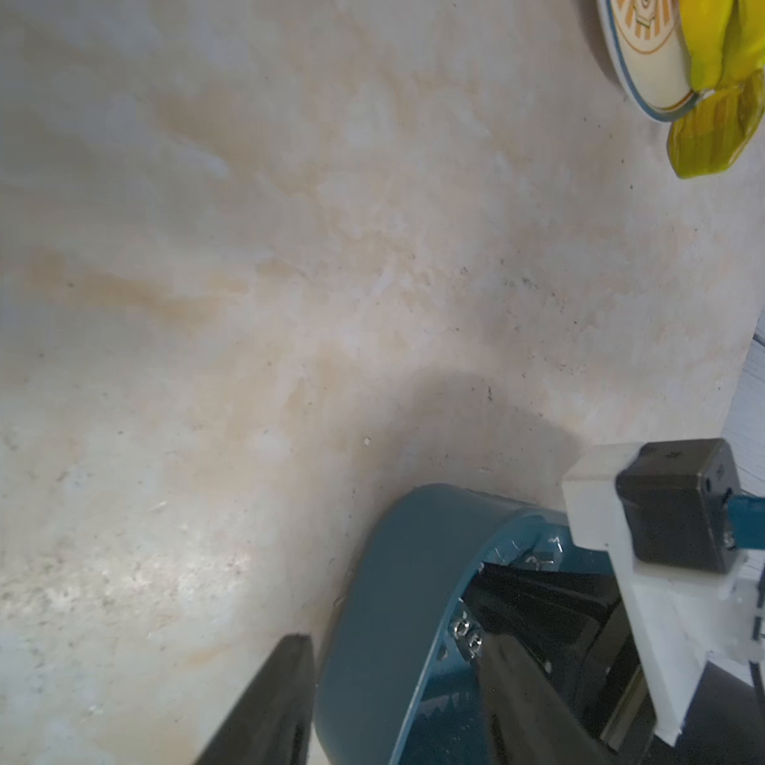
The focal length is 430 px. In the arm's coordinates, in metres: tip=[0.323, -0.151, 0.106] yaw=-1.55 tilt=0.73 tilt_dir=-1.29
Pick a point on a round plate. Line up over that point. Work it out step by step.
Round plate: pixel (641, 25)
Where the gripper would land: (223, 486)
Error right in the picture ≈ 0.258 m
Error up in the picture ≈ 0.197 m
Picture right, in the arm's axes = (cos(yaw), sin(yaw)) = (cos(-1.55), sin(-1.55)) = (0.021, -1.000)
Picture up, in the arm's axes = (-sin(yaw), cos(yaw)) = (1.000, 0.021)
Move = error right × picture right + error up × picture up = 0.258 × (0.021, -1.000) + 0.197 × (1.000, 0.021) = (0.202, -0.254) m
New position = tip + move = (0.323, -0.151) + (0.202, -0.254) = (0.525, -0.405) m
Distance to move = √(0.202² + (-0.254)²) = 0.325 m
Lined up already (within 0.02 m)? 0.325 ≥ 0.02, so no
